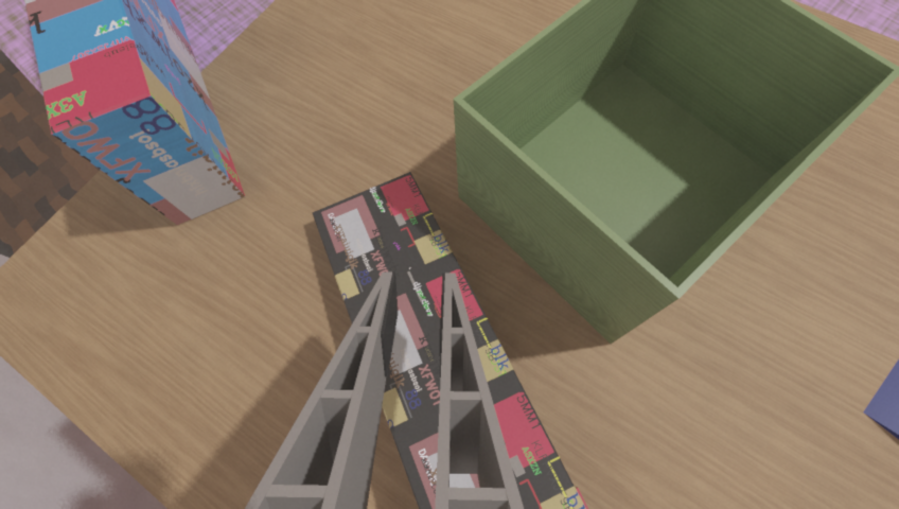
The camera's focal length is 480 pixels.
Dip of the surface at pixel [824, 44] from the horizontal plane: 90°
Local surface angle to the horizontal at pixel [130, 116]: 90°
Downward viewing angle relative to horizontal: 69°
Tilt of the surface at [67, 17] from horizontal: 0°
